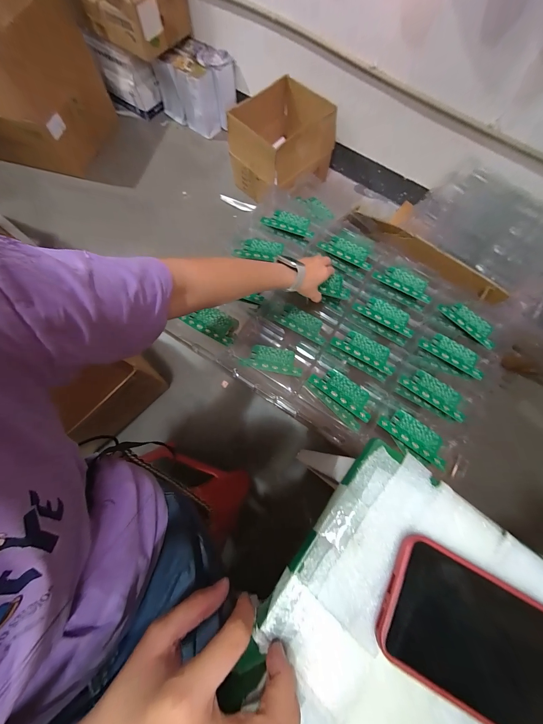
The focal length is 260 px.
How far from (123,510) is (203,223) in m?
1.370

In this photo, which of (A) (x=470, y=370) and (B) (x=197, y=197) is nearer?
(A) (x=470, y=370)

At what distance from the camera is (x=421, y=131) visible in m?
1.039

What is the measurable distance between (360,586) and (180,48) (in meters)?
2.035

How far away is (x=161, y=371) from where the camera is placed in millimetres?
1048

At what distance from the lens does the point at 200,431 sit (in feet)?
3.388

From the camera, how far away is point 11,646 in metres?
0.194

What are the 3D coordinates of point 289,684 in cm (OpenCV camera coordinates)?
(1.1, 19.9, 16.3)

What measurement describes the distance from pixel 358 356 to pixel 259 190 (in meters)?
1.061

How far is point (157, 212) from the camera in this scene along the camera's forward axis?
134.7cm

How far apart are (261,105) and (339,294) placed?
3.596 ft

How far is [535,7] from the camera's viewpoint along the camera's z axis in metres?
0.661

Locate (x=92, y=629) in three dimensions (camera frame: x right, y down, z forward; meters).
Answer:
(-0.180, 0.269, 0.265)

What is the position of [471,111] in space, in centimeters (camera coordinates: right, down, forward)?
(68.4, -85.5, 90.2)

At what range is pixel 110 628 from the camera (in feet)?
0.906

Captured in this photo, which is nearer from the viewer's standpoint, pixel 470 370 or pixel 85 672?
pixel 85 672

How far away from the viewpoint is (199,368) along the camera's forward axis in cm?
106.5

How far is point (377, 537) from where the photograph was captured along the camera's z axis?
207mm

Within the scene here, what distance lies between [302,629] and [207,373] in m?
0.929

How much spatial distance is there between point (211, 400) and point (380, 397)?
69.8 cm

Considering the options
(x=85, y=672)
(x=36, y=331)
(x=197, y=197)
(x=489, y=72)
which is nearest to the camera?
(x=36, y=331)

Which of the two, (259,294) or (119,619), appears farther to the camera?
(259,294)

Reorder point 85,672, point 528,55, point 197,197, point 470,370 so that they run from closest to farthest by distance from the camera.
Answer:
point 85,672
point 470,370
point 528,55
point 197,197
